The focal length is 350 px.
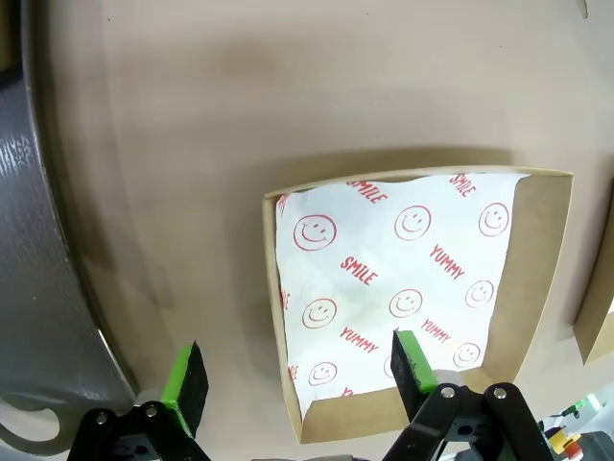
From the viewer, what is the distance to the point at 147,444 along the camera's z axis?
0.081 m

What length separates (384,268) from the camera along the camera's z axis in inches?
6.30

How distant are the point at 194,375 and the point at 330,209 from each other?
3.29 inches

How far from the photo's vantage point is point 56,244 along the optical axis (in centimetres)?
13.7

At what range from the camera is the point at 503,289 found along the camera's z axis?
172 mm

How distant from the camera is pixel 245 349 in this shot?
173 mm

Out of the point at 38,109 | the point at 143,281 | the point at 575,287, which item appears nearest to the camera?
the point at 38,109

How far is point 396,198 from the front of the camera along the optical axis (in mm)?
142

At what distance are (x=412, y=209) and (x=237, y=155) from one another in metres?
0.078

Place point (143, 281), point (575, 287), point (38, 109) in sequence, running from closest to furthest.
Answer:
point (38, 109) < point (143, 281) < point (575, 287)

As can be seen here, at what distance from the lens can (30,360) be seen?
165 millimetres

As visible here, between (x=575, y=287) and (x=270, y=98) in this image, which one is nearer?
(x=270, y=98)

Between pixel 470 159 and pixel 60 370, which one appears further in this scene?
pixel 60 370

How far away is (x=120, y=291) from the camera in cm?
15.3

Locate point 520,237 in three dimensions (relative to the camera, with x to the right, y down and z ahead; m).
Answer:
(0.110, 0.001, 0.155)

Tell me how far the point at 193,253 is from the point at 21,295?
0.369 feet

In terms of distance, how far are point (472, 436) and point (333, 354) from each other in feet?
0.340

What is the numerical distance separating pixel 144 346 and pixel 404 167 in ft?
0.521

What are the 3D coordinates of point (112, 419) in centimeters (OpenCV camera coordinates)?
(-5.6, 5.4, 8.0)

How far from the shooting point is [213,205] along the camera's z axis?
0.140 m

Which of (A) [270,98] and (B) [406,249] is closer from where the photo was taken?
(A) [270,98]

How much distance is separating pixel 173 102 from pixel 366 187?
0.083 metres

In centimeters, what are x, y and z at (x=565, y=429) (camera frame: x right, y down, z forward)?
(59.5, 44.7, 54.0)
